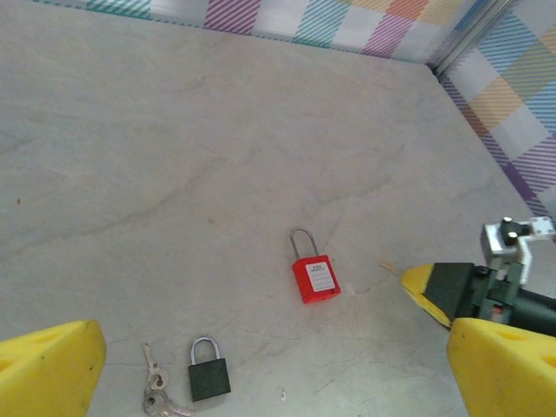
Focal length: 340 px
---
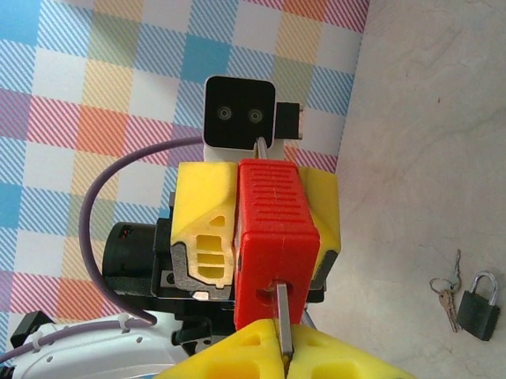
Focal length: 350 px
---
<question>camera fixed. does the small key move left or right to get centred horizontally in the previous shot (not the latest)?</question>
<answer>Right</answer>
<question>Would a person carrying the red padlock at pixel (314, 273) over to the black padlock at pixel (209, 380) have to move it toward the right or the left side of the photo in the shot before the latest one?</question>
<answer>Left</answer>
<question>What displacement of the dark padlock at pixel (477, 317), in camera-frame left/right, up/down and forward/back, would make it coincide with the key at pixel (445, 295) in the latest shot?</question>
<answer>1 millimetre left, 5 millimetres up, 51 millimetres forward</answer>
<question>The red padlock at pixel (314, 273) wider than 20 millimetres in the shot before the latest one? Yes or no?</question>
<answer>Yes</answer>
